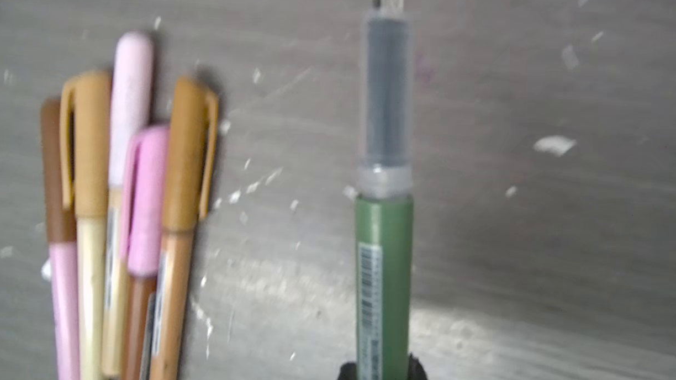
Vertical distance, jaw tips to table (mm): 57
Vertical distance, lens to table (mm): 147
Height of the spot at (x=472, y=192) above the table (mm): 0
